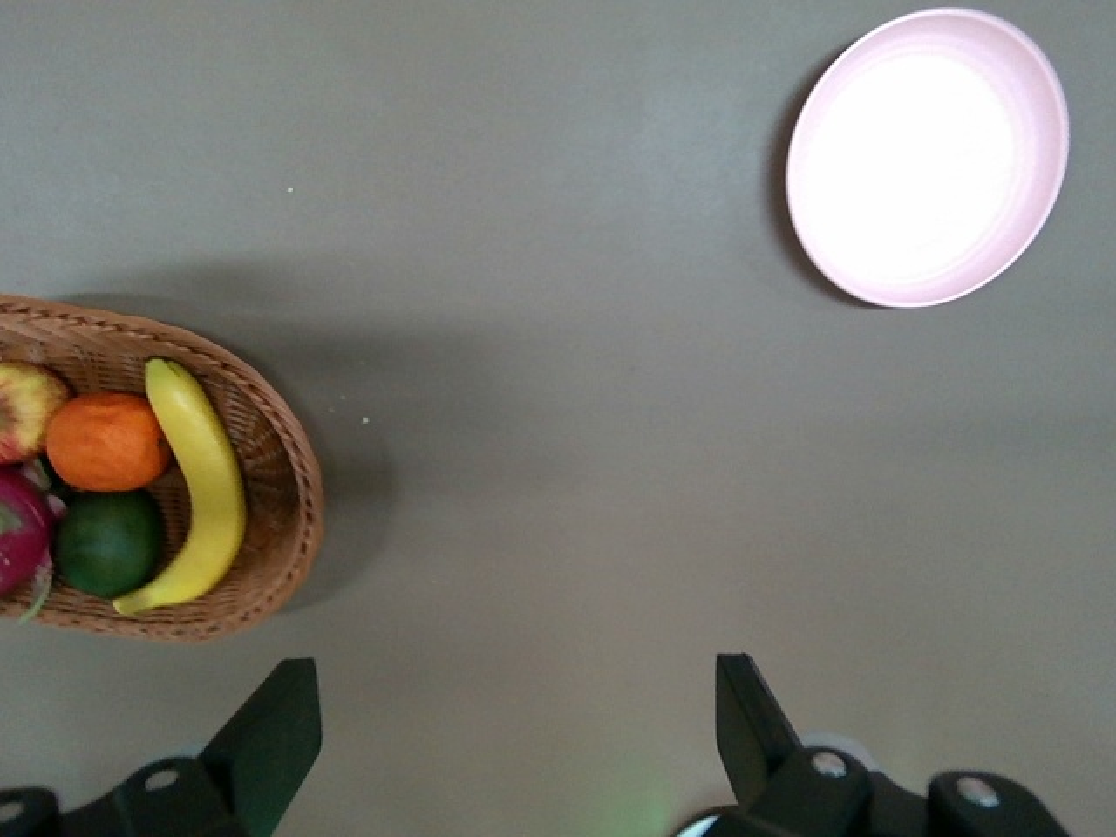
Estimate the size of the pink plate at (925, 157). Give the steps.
Actual size ≈ 19.6 cm
Opposite edges: (833, 63), (1022, 253)
Size in the image = sqrt((1022 - 833)^2 + (253 - 63)^2) = 268 px
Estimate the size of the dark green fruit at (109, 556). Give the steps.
Actual size ≈ 7.6 cm
Opposite edges: (107, 494), (112, 598)
Size in the image = sqrt((112 - 107)^2 + (598 - 494)^2) = 104 px
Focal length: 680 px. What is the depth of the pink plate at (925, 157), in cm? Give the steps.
Distance = focal length * actual size / size in the image = 680 * 19.6 / 268 = 49.7 cm
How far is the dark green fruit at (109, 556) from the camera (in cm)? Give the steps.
Distance = focal length * actual size / size in the image = 680 * 7.6 / 104 = 49.7 cm
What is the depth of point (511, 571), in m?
0.569
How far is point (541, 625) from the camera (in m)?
0.583
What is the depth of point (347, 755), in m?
0.614
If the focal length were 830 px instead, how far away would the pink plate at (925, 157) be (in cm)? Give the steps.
Distance = focal length * actual size / size in the image = 830 * 19.6 / 268 = 60.7 cm
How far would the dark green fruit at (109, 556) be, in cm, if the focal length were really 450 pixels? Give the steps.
Distance = focal length * actual size / size in the image = 450 * 7.6 / 104 = 32.9 cm
